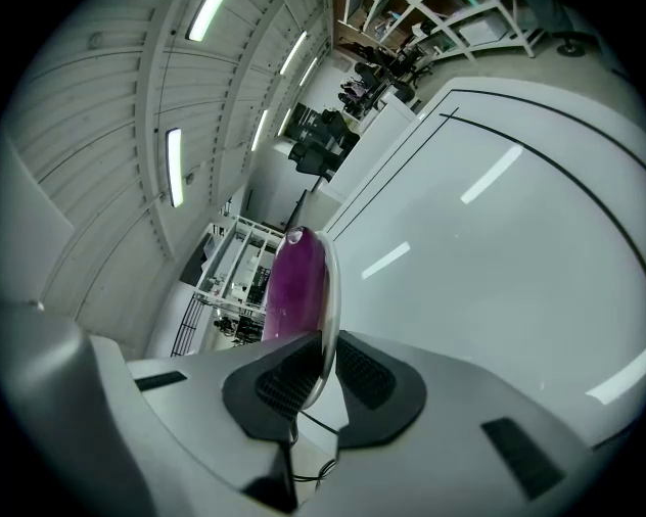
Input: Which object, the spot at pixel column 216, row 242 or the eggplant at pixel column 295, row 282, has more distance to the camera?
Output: Between the spot at pixel column 216, row 242 and the eggplant at pixel column 295, row 282, the greater distance from the camera belongs to the spot at pixel column 216, row 242.
